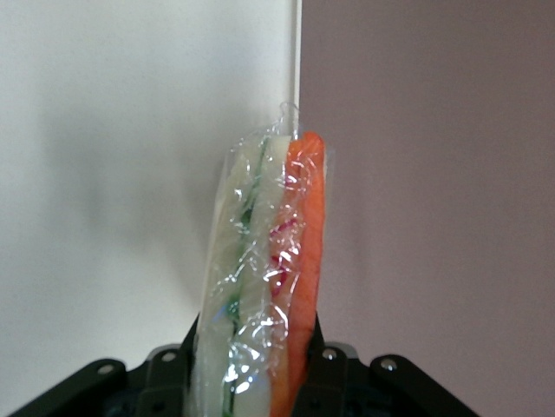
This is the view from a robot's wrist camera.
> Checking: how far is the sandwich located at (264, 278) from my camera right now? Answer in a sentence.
The camera is separated from the sandwich located at (264, 278) by 12 cm.
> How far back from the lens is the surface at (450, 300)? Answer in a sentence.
Along the camera's viewing axis, the surface at (450, 300) is 25 cm out.
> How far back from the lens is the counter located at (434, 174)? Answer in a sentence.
The counter located at (434, 174) sits 25 cm from the camera.
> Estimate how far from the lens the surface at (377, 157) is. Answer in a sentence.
The surface at (377, 157) lies at roughly 24 cm from the camera.
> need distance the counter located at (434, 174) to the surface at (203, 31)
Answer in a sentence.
The Euclidean distance from the counter located at (434, 174) to the surface at (203, 31) measures 19 cm.
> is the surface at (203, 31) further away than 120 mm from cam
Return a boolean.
True
